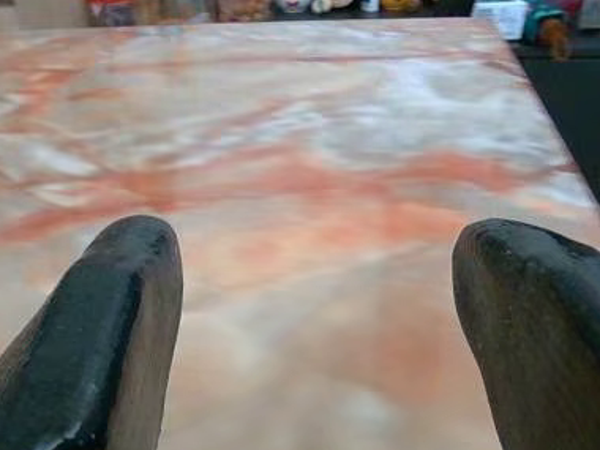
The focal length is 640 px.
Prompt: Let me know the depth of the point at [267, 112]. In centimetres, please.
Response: It's 46cm away.

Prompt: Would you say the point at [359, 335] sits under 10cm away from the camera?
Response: No.

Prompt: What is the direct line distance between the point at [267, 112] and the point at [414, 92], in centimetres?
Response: About 11cm apart.

